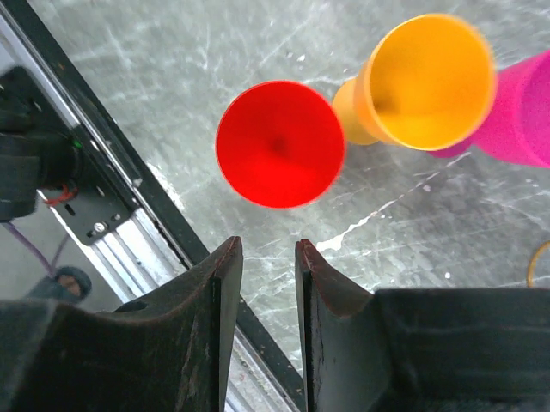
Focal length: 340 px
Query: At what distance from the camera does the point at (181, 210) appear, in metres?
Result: 0.390 m
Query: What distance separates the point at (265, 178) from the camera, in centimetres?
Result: 26.7 cm
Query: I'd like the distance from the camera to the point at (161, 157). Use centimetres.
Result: 38.0 cm
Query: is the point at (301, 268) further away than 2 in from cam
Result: yes
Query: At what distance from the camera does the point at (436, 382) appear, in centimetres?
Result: 2.9 cm
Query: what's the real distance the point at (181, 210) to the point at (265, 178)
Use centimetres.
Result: 16.2 cm
